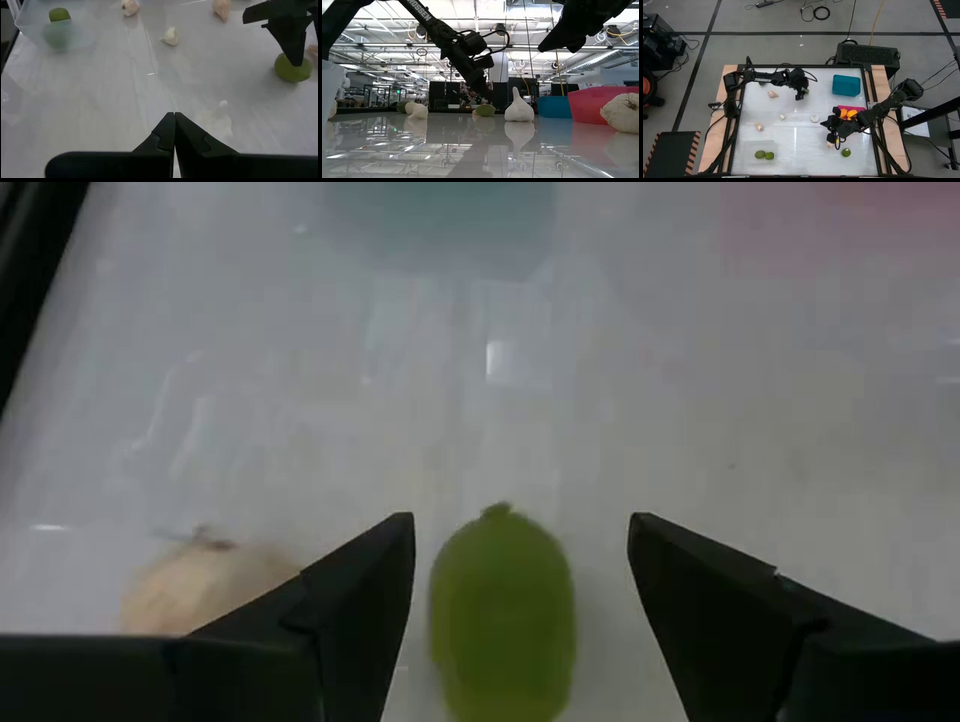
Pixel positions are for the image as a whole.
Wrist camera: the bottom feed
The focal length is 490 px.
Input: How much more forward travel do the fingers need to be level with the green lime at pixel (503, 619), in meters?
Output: About 0.021 meters, forward only.
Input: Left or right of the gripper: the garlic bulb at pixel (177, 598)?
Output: Left, no doubt.
